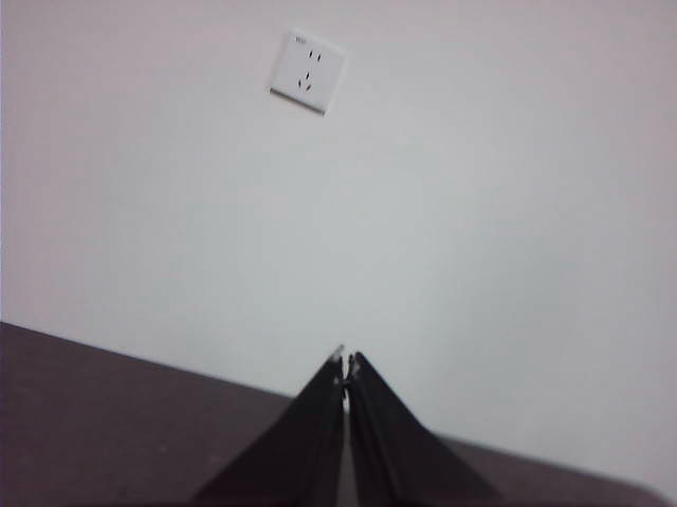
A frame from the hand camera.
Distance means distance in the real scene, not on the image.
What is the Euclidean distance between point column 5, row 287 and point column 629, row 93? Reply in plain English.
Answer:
The distance from point column 5, row 287 to point column 629, row 93 is 105.8 cm.
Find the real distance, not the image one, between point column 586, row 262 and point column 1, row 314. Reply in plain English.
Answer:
A straight line from point column 586, row 262 to point column 1, row 314 would be 97.3 cm long.
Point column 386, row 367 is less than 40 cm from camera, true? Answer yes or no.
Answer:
No
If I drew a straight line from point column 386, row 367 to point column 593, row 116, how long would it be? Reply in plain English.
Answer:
Going straight from point column 386, row 367 to point column 593, row 116 covers 56.7 cm.
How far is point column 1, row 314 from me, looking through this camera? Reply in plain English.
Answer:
From the lens, point column 1, row 314 is about 71.6 cm away.
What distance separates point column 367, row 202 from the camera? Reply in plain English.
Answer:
Point column 367, row 202 sits 79.2 cm from the camera.
